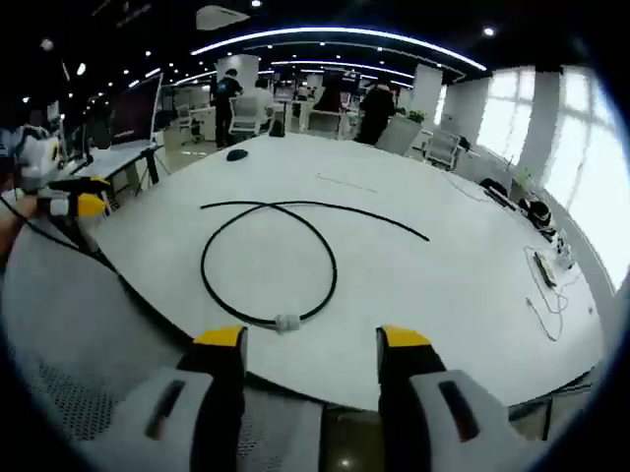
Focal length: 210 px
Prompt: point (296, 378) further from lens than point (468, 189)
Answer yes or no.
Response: no

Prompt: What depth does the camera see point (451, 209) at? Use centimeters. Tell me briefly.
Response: Approximately 53.6 cm.

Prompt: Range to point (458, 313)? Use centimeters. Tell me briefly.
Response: Maybe 28.9 cm.

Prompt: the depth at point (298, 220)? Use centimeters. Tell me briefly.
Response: Estimated at 36.1 cm.

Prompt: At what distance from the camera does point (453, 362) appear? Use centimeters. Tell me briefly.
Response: 22.4 cm from the camera.

